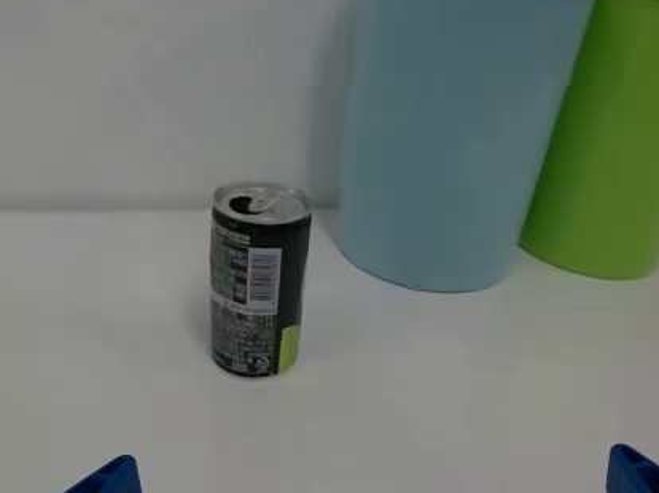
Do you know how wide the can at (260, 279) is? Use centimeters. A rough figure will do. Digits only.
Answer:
5
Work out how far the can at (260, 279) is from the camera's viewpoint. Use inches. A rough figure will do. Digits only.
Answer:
13
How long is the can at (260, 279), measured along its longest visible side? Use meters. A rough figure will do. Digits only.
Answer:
0.11
